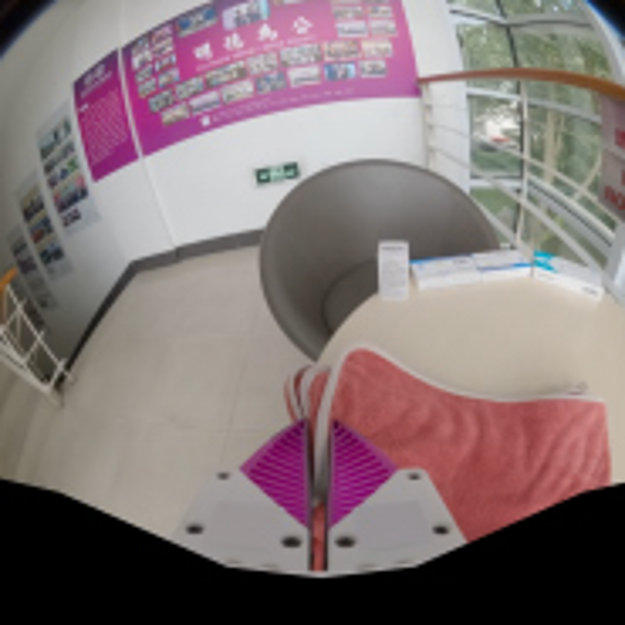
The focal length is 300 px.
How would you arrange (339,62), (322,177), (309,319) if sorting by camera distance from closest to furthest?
(309,319)
(322,177)
(339,62)

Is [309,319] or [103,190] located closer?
[309,319]

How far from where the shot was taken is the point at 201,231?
7.922 feet

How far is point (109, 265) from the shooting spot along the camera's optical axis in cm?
252.5

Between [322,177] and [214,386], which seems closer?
[322,177]

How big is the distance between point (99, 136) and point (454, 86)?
2896 millimetres

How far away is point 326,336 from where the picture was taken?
840 millimetres

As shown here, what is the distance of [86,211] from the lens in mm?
2117

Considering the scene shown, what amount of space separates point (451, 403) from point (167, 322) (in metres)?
1.96

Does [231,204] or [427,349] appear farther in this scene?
[231,204]

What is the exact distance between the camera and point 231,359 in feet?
4.85

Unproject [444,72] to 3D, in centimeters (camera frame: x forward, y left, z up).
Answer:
(140.2, -92.6, 172.0)

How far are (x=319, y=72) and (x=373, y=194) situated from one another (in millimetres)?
1356

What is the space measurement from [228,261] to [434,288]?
213.9 centimetres

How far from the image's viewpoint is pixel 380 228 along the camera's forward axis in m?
1.01

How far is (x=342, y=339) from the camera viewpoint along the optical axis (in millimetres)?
392

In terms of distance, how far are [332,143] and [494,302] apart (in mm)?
1958

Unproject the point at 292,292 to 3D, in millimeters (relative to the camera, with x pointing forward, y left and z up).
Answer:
(876, 60, 60)

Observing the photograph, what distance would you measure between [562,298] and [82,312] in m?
3.92

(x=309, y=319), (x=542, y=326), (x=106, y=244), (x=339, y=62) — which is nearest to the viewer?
(x=542, y=326)

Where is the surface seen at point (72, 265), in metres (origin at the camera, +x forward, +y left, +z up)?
(2.476, 2.741, 0.527)

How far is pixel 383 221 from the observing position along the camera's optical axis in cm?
100.7

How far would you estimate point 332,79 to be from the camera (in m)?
1.56
